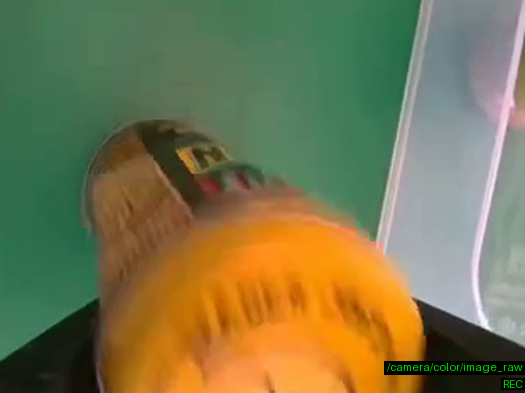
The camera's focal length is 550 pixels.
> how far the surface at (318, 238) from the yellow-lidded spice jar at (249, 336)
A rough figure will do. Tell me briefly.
roughly 19 mm
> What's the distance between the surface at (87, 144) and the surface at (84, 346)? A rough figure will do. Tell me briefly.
Just about 110 mm.
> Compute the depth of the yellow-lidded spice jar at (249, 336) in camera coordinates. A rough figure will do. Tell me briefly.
Estimated at 77 mm.
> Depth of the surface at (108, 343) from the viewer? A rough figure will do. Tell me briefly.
The depth is 81 mm.
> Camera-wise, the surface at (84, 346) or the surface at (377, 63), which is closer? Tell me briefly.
Going with the surface at (84, 346).
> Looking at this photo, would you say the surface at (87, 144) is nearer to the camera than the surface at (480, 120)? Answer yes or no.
yes
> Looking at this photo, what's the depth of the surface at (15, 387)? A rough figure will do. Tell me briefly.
63 mm from the camera.
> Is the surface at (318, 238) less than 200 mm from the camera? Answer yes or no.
yes
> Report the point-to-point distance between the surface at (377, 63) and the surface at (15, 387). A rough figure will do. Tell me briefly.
177 mm or so.
